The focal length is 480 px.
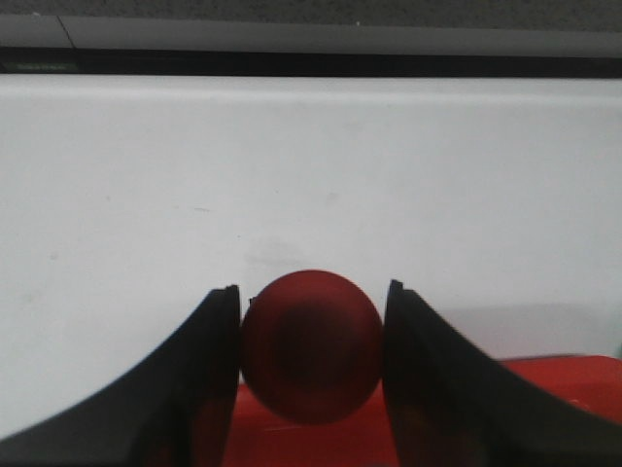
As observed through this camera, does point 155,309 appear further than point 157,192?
No

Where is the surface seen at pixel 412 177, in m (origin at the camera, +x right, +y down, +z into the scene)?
(0.066, -0.023, 0.314)

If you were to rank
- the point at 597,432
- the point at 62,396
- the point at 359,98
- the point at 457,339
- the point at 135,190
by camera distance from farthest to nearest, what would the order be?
the point at 359,98, the point at 135,190, the point at 62,396, the point at 457,339, the point at 597,432

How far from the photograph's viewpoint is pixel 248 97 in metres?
0.317

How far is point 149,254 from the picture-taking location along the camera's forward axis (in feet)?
0.911

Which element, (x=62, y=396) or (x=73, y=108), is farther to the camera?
(x=73, y=108)

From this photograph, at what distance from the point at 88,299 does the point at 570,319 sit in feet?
0.932

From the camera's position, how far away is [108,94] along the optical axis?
11.99 inches

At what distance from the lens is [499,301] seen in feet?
0.963

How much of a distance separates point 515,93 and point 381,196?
5.13 inches

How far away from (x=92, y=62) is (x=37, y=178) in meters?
0.084

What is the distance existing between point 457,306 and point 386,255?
0.171 ft

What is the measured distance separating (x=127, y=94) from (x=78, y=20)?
5.0cm

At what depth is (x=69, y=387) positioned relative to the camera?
9.93 inches

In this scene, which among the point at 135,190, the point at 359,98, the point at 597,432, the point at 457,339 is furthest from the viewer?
the point at 359,98

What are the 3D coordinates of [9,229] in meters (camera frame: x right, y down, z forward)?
(-0.172, 0.010, 0.273)

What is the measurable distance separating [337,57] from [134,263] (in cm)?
18.8

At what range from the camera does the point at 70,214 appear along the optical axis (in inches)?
10.99

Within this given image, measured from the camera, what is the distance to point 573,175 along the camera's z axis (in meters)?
0.328

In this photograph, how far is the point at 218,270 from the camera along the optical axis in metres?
0.280

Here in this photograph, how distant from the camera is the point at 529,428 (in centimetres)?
6.3

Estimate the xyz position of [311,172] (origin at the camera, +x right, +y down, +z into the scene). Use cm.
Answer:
(0.0, -2.5, 30.6)

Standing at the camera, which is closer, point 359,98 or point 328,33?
point 328,33
